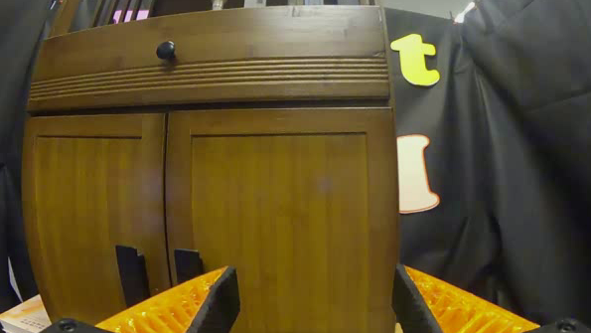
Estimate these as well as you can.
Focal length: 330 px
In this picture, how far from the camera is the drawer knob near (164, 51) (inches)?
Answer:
13.9in.
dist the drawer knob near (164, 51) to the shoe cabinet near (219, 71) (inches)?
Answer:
3.1in.
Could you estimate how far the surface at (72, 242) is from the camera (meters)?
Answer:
0.369m.
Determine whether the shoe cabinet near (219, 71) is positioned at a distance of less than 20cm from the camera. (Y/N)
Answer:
N.
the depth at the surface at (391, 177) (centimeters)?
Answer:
35.6cm.
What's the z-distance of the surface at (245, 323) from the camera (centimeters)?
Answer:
36.4cm.
